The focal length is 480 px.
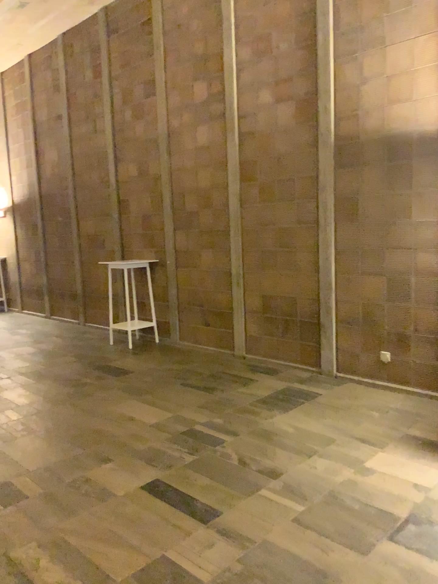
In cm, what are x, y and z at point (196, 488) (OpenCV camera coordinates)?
(-13, 122, 291)

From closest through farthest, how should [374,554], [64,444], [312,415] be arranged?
[374,554], [64,444], [312,415]

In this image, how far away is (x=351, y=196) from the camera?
15.2 ft

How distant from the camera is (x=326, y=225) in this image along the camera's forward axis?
4.83m

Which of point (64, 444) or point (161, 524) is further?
point (64, 444)

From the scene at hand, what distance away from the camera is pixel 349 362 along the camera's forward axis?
4.86 metres

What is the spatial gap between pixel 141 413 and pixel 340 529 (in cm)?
210

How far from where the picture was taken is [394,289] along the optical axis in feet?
14.5

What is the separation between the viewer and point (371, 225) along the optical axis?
4.50 m

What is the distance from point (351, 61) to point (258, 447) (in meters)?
3.50

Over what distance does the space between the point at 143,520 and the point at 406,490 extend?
151 cm

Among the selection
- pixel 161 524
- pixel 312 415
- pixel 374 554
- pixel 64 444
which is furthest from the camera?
pixel 312 415

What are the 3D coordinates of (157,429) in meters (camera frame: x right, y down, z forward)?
(-0.48, 1.13, 3.80)

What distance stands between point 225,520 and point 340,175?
3.33m

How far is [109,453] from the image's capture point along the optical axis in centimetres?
340

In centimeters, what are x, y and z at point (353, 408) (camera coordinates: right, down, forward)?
(115, 104, 409)

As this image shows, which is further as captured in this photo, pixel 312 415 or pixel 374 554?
pixel 312 415

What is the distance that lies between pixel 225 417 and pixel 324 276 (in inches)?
71.1

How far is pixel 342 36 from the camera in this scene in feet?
14.7

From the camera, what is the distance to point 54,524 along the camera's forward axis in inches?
103

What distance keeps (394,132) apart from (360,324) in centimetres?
179

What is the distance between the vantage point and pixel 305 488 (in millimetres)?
2871
